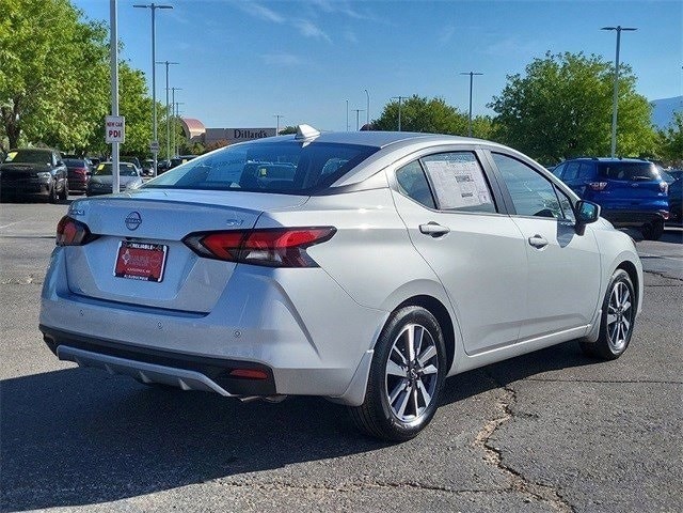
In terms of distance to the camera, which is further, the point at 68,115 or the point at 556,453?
the point at 68,115

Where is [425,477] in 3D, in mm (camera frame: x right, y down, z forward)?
(393, 1034, 3975)

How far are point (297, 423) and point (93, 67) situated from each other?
42.9m

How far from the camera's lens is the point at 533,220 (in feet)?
17.9

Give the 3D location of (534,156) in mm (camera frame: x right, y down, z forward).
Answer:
(12274, -6358, 54000)

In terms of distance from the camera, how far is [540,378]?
231 inches

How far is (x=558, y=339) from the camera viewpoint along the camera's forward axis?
18.7 feet

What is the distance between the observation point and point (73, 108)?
41219 mm

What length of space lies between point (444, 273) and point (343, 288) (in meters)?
0.79

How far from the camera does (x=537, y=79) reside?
175 feet

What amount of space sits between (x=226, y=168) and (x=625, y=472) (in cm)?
269

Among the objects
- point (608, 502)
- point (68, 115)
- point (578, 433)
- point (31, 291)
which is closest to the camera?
point (608, 502)

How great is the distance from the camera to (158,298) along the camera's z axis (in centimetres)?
397

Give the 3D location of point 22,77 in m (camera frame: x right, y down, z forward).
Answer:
(-13.06, -7.33, 34.75)

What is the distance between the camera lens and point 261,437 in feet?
14.8

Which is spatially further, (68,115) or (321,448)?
(68,115)

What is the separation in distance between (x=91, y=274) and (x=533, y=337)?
2767mm

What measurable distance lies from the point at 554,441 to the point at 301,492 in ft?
4.96

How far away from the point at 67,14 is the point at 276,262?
40.2 m

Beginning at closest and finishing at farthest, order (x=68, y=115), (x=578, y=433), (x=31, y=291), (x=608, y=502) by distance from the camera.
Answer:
(x=608, y=502), (x=578, y=433), (x=31, y=291), (x=68, y=115)

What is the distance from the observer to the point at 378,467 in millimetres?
4086

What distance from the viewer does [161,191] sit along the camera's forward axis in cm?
452

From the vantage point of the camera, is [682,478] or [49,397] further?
[49,397]
